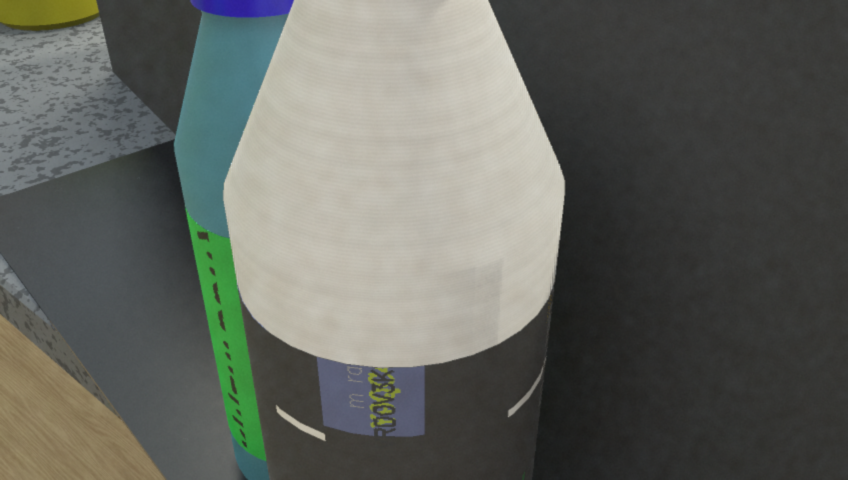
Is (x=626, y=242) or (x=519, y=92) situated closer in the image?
(x=519, y=92)

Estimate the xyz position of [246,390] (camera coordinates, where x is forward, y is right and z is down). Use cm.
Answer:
(22.1, -4.8, 4.1)

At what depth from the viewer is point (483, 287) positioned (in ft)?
0.417

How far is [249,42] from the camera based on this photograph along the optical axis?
17.3 centimetres

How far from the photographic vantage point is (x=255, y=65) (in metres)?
0.174

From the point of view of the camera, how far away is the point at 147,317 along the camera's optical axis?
312 millimetres

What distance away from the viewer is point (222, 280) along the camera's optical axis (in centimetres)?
20.0

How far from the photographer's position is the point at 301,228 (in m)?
0.123

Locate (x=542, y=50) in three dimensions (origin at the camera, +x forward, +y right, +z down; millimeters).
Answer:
(178, 26, -42)

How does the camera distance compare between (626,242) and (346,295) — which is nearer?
(346,295)

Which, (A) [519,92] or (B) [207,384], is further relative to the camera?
(B) [207,384]

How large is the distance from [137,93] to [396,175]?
15.82 inches

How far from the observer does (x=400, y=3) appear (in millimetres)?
115

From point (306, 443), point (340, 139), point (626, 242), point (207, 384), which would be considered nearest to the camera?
point (340, 139)

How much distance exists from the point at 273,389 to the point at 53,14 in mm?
505

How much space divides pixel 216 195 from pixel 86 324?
0.154 meters

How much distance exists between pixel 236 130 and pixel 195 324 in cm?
14.9

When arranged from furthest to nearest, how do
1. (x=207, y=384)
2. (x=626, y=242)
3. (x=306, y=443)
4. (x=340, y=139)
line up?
(x=207, y=384) → (x=626, y=242) → (x=306, y=443) → (x=340, y=139)

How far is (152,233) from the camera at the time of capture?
0.359 metres

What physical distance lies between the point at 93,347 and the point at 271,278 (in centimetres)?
19.6

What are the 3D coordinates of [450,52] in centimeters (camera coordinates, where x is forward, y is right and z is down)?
(11.8, 0.4, -2.7)

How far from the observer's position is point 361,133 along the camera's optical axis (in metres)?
0.118

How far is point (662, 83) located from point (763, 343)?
0.053 metres
